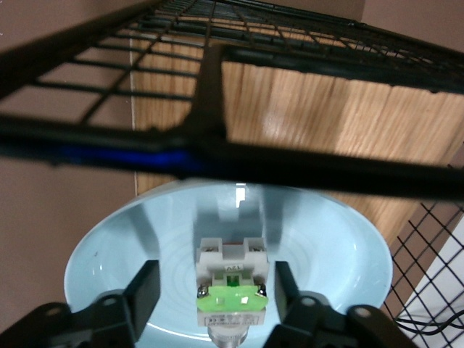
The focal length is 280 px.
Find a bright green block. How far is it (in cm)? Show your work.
Location: (225, 299)
Edges: (197, 299), (267, 298)
Size in the image = sqrt((267 - 197)**2 + (299 - 298)**2) = 70 px
Actual size ~ 3.5 cm
Depth = focal length * actual size / size in the image = 280 * 3.5 / 70 = 14.0 cm
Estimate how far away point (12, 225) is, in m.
0.358
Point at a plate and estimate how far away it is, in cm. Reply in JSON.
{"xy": [337, 255], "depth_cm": 16.4}
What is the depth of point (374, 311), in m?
0.103
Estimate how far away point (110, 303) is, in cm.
11.1
